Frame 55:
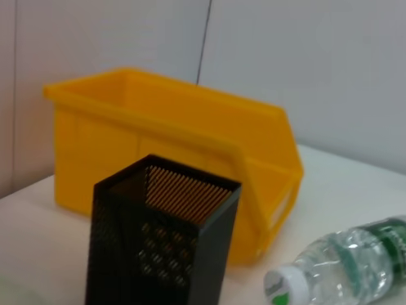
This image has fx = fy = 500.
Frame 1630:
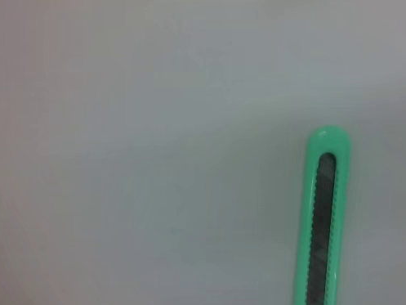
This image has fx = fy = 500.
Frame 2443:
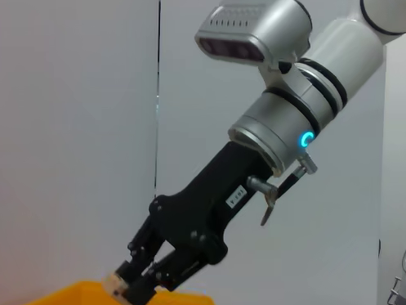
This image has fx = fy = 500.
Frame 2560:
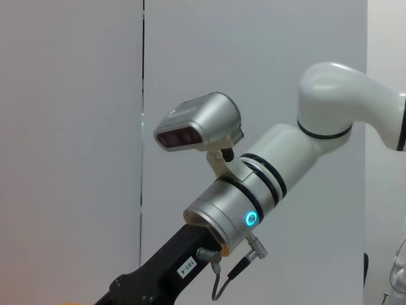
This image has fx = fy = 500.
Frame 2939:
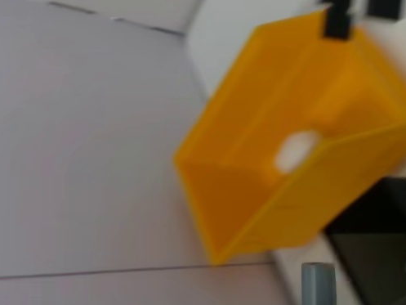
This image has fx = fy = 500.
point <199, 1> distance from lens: 769 millimeters
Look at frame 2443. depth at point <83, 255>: 737 millimeters
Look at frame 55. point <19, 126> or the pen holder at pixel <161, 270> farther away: point <19, 126>
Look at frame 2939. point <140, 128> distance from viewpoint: 621 millimeters
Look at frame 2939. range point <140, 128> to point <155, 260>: 182 millimeters
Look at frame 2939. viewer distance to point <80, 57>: 652 millimeters
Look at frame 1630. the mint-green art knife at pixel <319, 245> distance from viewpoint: 189 millimeters
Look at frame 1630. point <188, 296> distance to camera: 198 millimeters
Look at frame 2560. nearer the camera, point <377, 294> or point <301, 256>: point <301, 256>
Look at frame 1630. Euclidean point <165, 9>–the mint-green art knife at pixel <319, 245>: 108 millimeters
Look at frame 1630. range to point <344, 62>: 187 millimeters
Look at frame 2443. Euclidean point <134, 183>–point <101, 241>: 134 millimeters
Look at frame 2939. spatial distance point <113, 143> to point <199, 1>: 304 millimeters
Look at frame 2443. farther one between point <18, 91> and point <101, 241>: point <101, 241>
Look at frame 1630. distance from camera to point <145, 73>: 196 millimeters
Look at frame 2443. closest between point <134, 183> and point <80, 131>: point <80, 131>
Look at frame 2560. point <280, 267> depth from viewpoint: 859 millimeters
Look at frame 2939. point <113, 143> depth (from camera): 584 millimeters
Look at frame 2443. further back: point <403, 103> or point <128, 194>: point <403, 103>
